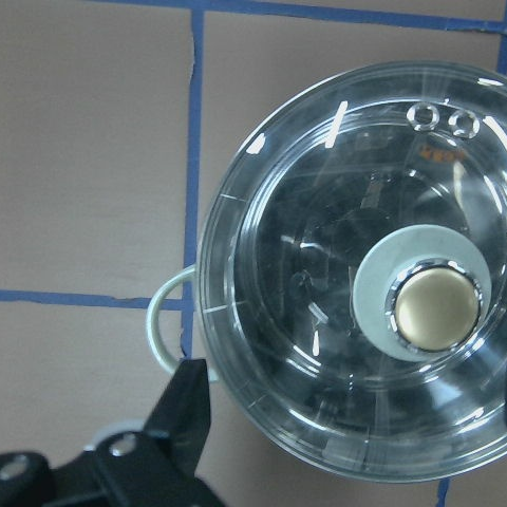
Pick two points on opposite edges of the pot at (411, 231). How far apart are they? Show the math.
True span: about 24.1 cm
Edges: (315, 463), (505, 76)
Apparent span = sqrt((505 - 315)^2 + (463 - 76)^2) = 431 px
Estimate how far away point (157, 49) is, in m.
0.38
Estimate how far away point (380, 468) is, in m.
0.30
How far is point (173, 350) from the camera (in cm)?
42.2
